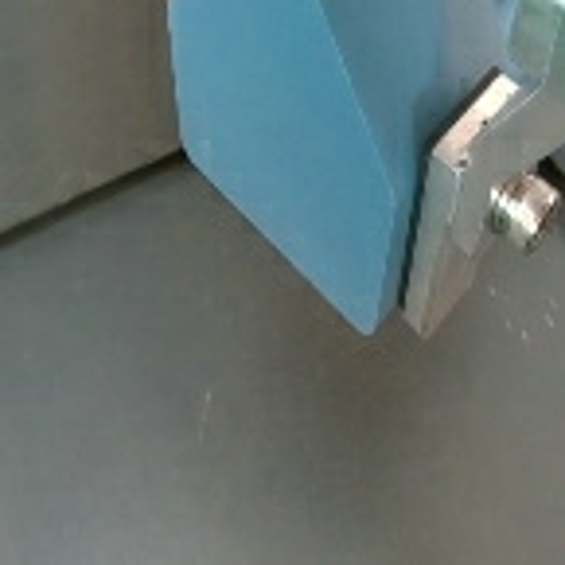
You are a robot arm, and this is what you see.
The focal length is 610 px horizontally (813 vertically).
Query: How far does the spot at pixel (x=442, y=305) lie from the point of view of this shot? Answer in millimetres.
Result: 125 millimetres.
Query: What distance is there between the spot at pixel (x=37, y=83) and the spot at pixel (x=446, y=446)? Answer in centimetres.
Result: 19.4 centimetres.
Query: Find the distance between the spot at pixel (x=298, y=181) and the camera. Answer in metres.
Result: 0.130 metres.
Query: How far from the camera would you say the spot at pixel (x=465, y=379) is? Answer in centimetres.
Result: 23.3 centimetres.
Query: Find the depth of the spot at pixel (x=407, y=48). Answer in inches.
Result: 4.5 inches.
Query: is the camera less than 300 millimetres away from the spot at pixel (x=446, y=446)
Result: Yes.
